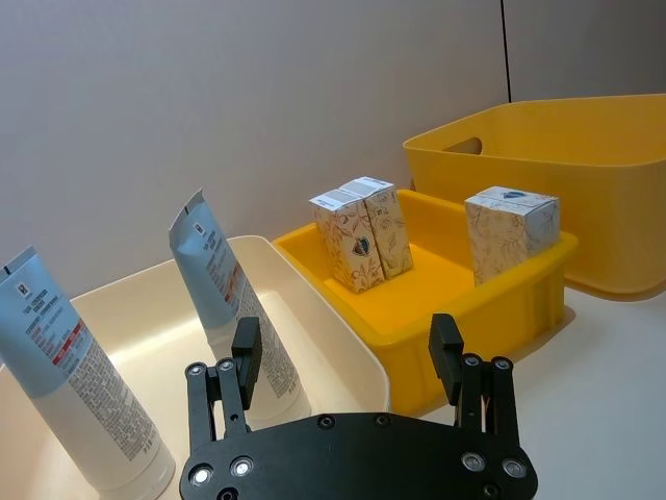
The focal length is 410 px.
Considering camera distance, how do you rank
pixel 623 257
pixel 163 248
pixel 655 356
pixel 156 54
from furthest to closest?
pixel 163 248 > pixel 156 54 > pixel 623 257 > pixel 655 356

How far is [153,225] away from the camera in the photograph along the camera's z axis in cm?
44.5

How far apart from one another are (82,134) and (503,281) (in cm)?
39.9

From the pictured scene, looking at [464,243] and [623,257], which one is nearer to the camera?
[623,257]

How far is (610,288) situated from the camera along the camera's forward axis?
33.1 centimetres

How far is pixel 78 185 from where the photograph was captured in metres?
0.406

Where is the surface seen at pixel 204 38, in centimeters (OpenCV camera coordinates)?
(-12.8, -21.5, 40.8)

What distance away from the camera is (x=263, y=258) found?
45.2cm

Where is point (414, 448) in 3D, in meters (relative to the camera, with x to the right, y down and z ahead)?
(0.023, 0.056, 0.116)

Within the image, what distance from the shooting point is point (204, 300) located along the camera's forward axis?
0.229m

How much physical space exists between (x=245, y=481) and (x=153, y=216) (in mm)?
387

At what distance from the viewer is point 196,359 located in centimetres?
41.2

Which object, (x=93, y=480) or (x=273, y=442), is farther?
(x=93, y=480)

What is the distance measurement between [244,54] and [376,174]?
0.692 ft

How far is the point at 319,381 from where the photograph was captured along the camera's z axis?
33.2 centimetres

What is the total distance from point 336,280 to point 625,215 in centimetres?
27.6

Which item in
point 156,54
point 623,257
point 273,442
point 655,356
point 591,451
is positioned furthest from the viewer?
point 156,54

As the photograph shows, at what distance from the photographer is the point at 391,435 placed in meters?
0.119

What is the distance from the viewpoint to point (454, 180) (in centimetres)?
43.6

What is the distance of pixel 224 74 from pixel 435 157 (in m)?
0.240

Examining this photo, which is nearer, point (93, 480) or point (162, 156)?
point (93, 480)

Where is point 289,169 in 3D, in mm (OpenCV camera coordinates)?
(-50, -98, 485)

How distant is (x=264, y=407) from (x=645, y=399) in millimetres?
239
